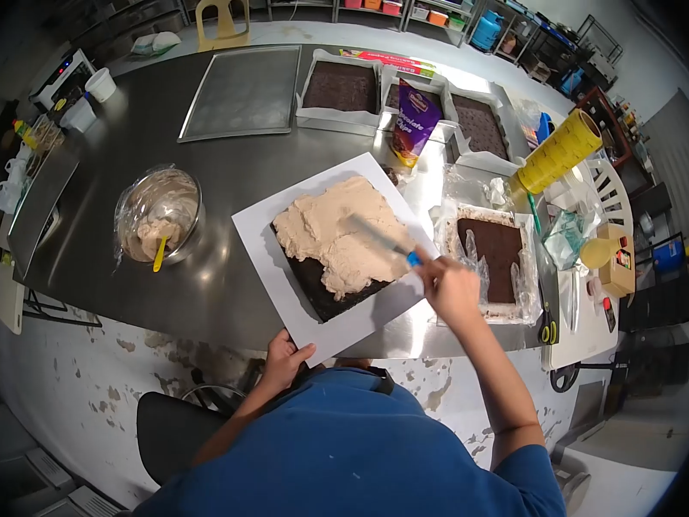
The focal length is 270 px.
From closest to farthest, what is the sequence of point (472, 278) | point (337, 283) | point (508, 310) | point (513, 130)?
point (472, 278), point (337, 283), point (508, 310), point (513, 130)

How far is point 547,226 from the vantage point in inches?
24.73

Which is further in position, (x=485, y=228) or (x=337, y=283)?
(x=485, y=228)

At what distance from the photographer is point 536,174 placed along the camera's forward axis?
23.20 inches

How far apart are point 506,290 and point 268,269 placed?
528 millimetres

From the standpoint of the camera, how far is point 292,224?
419mm

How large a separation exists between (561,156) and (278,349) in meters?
0.782

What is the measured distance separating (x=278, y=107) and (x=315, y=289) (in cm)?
54.7

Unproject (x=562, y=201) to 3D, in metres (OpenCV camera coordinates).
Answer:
(0.837, -0.214, 0.734)

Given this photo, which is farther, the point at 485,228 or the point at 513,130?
the point at 513,130

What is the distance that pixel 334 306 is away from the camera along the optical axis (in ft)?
1.350

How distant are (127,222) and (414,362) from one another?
52.47 inches

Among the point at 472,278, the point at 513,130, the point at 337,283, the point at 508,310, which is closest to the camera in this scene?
the point at 472,278

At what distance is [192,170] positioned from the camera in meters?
0.640

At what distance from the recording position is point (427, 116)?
1.551 ft

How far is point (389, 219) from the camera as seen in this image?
44.2cm

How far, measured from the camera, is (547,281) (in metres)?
0.622

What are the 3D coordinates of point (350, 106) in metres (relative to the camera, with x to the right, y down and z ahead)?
(0.023, -0.425, 0.652)

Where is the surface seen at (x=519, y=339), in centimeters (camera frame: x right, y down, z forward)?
(45.1, 20.5, 54.5)

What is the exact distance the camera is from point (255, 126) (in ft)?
2.039

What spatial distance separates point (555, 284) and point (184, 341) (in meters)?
1.591

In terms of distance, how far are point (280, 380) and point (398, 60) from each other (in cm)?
93.1

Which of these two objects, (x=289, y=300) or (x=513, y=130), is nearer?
(x=289, y=300)
